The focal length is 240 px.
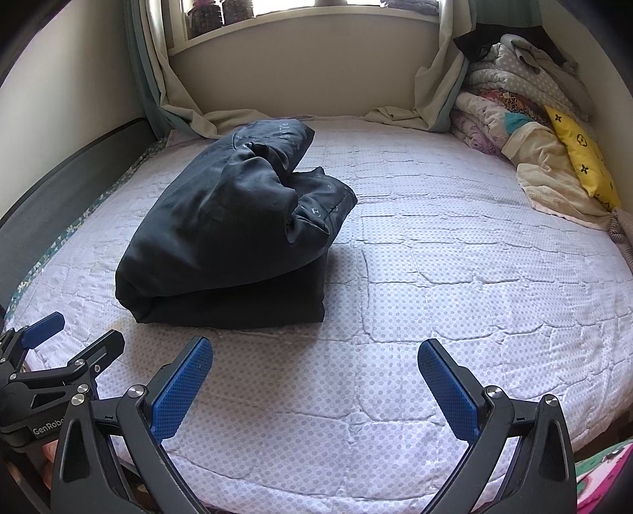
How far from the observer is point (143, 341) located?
232 millimetres

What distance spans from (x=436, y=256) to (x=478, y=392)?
231 millimetres

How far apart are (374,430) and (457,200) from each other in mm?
357

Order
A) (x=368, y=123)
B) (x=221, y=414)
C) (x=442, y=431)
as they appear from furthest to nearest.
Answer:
(x=368, y=123), (x=221, y=414), (x=442, y=431)

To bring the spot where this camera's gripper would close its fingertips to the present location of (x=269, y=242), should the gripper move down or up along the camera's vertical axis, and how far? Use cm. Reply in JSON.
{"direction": "up", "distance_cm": 5.6}

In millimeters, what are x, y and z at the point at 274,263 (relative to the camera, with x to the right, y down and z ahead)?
(-26, -5, 169)

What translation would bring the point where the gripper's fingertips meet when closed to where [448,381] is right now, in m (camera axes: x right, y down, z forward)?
(0.052, 0.007, -0.051)

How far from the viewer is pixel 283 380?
196 millimetres

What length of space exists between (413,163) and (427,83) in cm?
44.0

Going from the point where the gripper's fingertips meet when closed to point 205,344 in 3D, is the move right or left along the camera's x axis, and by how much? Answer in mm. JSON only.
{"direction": "left", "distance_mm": 53}

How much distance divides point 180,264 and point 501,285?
328mm

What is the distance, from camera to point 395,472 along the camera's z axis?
0.13 meters

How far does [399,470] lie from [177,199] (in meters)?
0.29

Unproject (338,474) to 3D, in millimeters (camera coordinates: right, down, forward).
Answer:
(20, 153, 137)

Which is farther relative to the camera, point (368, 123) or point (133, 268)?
point (368, 123)

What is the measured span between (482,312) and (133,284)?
353mm

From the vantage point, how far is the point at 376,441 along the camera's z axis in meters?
0.15

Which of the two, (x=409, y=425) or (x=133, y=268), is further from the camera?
(x=133, y=268)

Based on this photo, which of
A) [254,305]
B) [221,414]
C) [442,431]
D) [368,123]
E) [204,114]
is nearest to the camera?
[442,431]

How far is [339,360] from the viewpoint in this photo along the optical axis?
203 millimetres

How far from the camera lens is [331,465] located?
0.467 feet

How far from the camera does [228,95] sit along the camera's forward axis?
77.5 cm

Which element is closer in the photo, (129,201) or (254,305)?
(254,305)

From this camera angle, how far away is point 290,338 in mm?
223

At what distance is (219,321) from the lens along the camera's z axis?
22.6 cm

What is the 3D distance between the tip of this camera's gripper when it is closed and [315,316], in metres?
0.10

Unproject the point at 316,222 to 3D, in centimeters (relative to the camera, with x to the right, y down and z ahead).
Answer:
(0.3, -3.5, 17.2)
